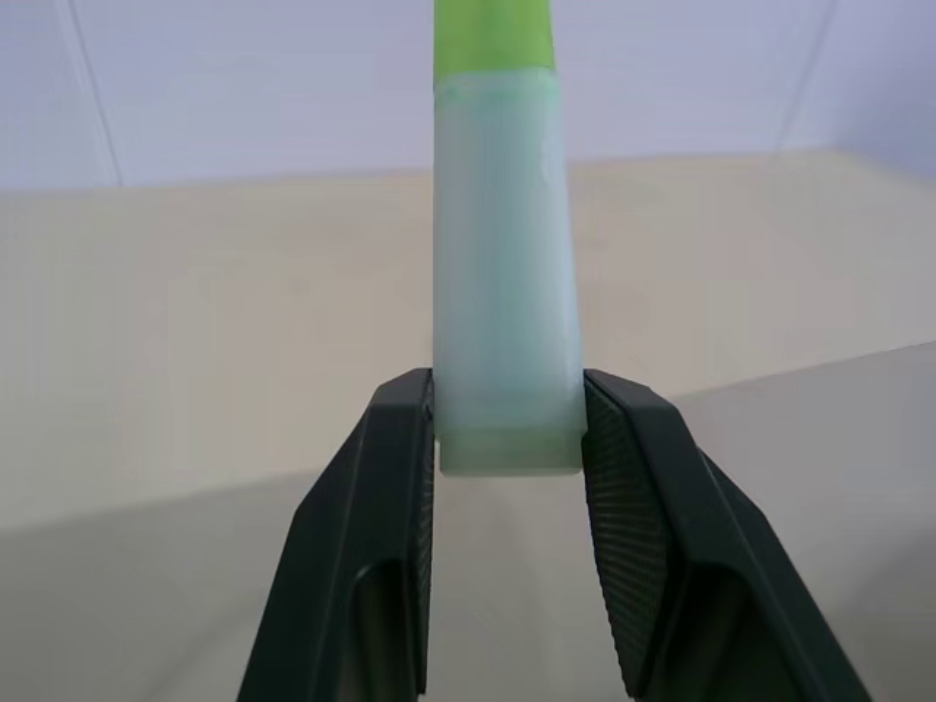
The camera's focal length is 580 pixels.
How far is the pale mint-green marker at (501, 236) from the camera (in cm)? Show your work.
Actual size ~ 2.3 cm
Endpoints: (435, 239), (569, 233)
Size in pixels = sqrt((569 - 435)**2 + (239 - 233)**2) = 134 px
Distance = focal length * actual size / size in pixels = 580 * 2.3 / 134 = 10.0 cm
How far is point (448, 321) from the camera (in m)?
0.094
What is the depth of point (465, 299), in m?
0.094
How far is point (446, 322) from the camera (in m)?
0.095
